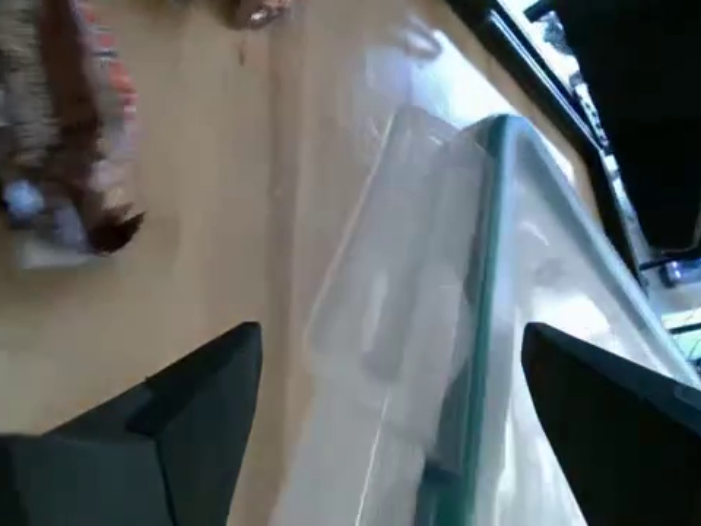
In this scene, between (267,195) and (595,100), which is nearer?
(595,100)

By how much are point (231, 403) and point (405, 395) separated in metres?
0.125

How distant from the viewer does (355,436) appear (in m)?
0.171

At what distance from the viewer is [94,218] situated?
104 mm

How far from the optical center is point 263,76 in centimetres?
19.9

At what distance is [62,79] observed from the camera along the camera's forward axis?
0.110 metres

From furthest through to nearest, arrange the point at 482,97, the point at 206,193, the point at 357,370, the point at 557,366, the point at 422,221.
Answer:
1. the point at 482,97
2. the point at 422,221
3. the point at 357,370
4. the point at 206,193
5. the point at 557,366

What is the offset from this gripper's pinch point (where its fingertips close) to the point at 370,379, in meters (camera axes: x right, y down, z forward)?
(-0.004, 0.027, 0.078)

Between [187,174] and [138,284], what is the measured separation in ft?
0.140

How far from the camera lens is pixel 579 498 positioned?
3.28 inches

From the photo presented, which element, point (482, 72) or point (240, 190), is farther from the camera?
point (482, 72)

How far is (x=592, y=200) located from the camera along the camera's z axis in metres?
0.553

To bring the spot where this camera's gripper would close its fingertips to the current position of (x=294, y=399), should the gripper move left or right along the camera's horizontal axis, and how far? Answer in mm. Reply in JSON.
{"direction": "left", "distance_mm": 31}

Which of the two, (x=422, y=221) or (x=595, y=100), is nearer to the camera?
(x=595, y=100)

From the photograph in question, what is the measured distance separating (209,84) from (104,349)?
0.105 metres

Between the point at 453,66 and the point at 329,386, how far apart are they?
0.982ft

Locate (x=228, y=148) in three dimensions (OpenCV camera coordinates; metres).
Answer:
(-0.044, -0.042, 0.172)

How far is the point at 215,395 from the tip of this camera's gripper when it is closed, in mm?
46

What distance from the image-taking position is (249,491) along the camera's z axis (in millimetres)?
135

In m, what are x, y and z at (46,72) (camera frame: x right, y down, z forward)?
(-0.070, -0.044, 0.108)

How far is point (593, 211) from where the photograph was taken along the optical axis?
0.544 meters

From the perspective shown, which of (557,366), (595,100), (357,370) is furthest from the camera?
(357,370)

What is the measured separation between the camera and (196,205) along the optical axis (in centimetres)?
15.4

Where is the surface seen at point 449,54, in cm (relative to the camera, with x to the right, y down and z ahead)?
(7.8, -16.6, 37.4)

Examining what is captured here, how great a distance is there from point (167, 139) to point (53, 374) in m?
0.080

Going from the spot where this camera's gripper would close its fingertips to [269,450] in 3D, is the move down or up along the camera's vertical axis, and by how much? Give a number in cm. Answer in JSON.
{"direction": "down", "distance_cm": 3.8}

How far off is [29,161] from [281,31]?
0.151m
